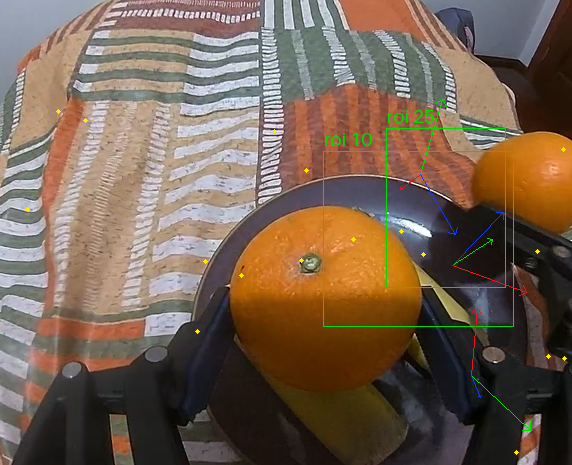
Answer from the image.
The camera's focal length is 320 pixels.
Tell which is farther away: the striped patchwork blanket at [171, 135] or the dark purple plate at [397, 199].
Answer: the striped patchwork blanket
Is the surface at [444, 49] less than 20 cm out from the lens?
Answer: no
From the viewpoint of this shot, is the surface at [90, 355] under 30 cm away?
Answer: yes
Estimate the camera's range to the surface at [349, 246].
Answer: 9.7 cm
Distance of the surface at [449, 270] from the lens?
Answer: 17.2 cm
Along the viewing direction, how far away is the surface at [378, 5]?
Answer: 33.9 cm
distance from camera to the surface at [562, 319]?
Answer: 6.0 cm
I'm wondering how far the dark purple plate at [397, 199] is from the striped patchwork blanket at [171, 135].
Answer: 19.4 cm
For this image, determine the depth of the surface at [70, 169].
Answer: 20.5 cm
